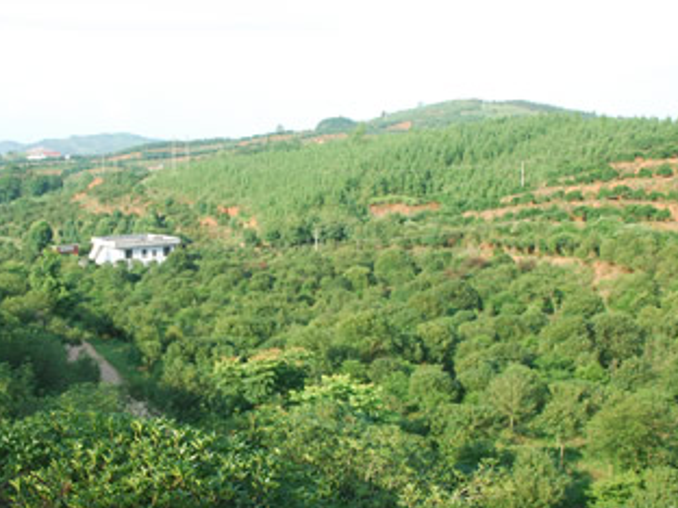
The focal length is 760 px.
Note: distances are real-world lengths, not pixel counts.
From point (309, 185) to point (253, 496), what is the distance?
217ft

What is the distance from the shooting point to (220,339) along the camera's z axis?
3233cm

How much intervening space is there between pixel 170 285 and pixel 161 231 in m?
24.1

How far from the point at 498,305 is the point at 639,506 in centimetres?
2460

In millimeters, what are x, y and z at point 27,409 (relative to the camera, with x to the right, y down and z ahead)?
(-5814, 2890, 13379)

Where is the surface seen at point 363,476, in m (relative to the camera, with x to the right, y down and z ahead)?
(0.30, 2.73, 9.21)

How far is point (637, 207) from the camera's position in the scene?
4835 centimetres

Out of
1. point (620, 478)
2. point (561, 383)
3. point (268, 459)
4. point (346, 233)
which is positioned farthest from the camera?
point (346, 233)

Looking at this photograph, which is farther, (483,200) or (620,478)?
(483,200)

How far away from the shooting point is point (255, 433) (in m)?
10.7

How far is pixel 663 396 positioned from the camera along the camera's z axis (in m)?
23.2

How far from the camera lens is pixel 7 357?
68.2 ft

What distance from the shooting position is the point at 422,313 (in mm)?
36742

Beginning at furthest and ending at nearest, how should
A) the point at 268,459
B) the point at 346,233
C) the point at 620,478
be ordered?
the point at 346,233 → the point at 620,478 → the point at 268,459

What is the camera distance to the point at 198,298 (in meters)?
43.3

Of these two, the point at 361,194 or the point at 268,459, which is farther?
the point at 361,194

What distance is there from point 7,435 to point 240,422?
7.97m

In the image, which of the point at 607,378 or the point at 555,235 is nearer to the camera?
the point at 607,378

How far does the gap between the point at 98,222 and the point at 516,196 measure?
3907cm

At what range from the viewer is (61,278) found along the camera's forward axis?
45291 millimetres

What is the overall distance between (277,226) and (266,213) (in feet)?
17.0

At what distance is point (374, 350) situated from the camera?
29.3 m

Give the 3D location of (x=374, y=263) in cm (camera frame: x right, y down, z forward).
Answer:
(208, 65, 4698)
